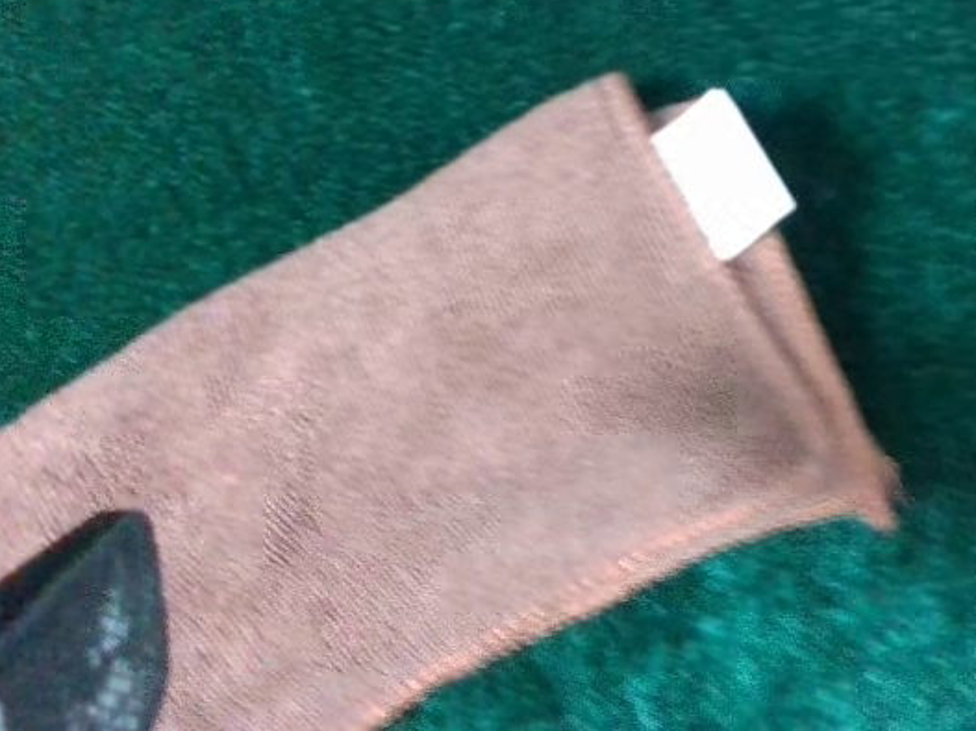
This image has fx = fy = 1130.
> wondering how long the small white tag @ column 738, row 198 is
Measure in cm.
3
